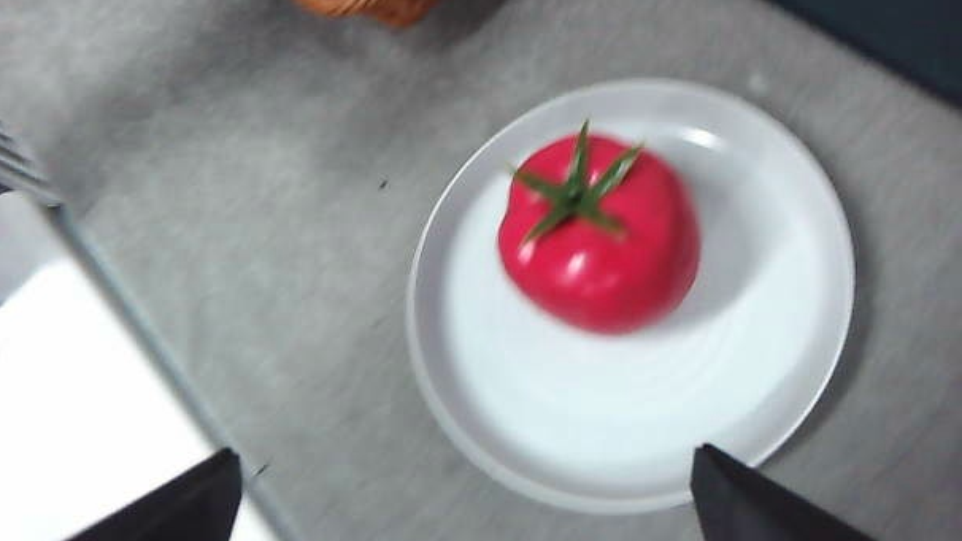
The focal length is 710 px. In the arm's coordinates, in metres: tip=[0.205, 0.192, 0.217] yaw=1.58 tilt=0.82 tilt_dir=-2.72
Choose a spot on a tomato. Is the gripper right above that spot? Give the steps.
Tomato: pixel (600, 240)
Going straight down, the gripper lands at: (652, 530)
Error right in the image ~ 0.001 m
Error up in the image ~ 0.097 m
Image right, in the arm's axes = (cos(yaw), sin(yaw)) = (cos(1.58), sin(1.58)) = (-0.009, 1.000)
Image up, in the arm's axes = (-sin(yaw), cos(yaw)) = (-1.000, -0.009)
Move = error right * image right + error up * image up = 0.001 * (-0.009, 1.000) + 0.097 * (-1.000, -0.009) = (-0.097, 0.000) m
New position = tip + move = (0.205, 0.192) + (-0.097, 0.000) = (0.108, 0.192) m
Length of the move = sqrt((-0.097)**2 + 0.000**2) = 0.097 m
Lined up (within 0.02 m)? 0.097 >= 0.02, so no
